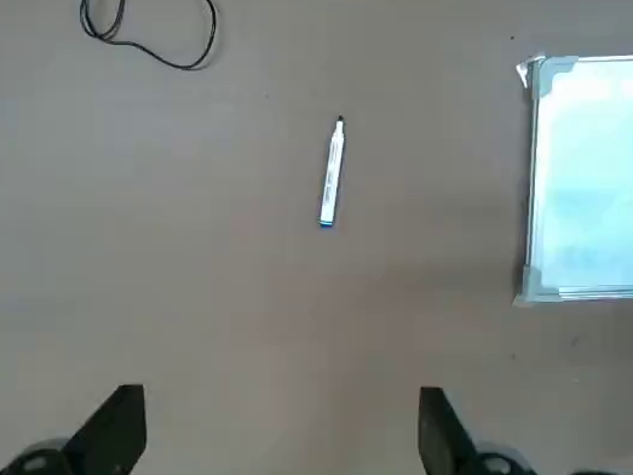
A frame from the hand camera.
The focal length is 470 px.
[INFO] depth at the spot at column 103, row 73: 57.4cm
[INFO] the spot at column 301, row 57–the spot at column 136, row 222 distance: 29.5cm
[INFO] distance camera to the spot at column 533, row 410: 63.9cm
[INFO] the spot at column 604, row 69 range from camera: 55.8cm
